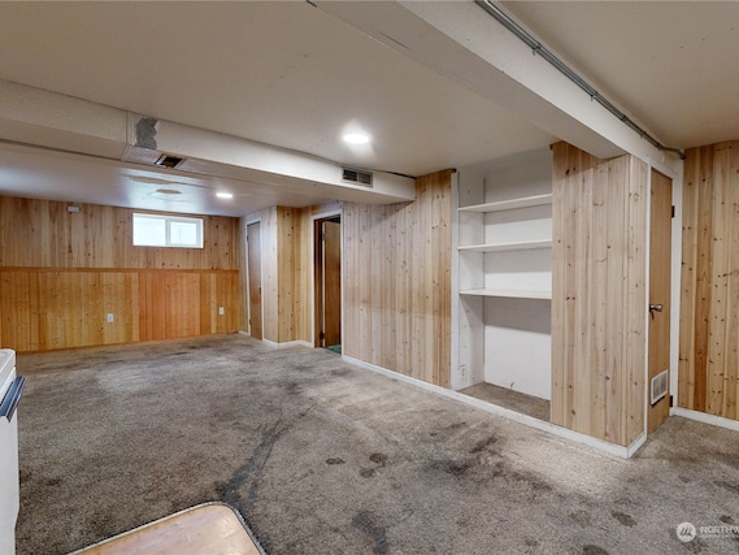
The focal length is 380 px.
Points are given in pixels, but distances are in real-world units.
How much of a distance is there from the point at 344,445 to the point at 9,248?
564 cm

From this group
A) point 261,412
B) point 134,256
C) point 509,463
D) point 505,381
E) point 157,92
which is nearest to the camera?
point 157,92

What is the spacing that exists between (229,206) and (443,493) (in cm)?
507

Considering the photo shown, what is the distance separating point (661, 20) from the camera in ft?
4.98

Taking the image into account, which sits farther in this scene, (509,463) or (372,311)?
(372,311)

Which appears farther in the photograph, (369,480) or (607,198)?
(607,198)

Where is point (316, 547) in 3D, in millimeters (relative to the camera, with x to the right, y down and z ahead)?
(-242, 1221, 1714)

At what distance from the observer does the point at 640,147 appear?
2.64 metres

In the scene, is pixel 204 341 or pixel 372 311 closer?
pixel 372 311

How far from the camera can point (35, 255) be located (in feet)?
17.5

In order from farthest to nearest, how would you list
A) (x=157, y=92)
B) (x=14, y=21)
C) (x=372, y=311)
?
(x=372, y=311)
(x=157, y=92)
(x=14, y=21)

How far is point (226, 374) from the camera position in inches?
173

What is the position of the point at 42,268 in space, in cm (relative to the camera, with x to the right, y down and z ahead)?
(-476, -13, 538)

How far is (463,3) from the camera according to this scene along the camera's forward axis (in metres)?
1.31

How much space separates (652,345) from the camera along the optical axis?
2.86 m

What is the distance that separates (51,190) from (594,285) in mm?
6049

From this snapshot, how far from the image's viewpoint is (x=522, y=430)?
2972mm

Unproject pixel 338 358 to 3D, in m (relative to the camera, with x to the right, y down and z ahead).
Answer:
(-0.43, 1.11, 5.23)

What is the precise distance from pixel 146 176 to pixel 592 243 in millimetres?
4117

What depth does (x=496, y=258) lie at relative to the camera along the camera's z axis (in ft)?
12.9

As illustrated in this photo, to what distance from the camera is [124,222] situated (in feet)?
19.9

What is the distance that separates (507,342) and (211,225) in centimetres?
552

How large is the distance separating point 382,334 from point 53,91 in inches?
140
